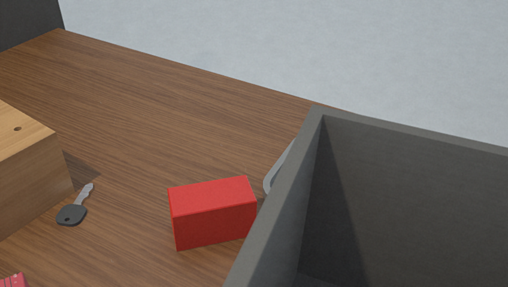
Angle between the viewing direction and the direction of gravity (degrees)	52
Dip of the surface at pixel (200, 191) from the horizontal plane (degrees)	0
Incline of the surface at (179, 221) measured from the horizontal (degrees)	90
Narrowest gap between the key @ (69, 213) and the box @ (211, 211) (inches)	2.8
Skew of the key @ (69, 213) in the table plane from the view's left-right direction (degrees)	82
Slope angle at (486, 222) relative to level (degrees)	90
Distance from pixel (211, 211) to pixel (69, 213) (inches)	4.9
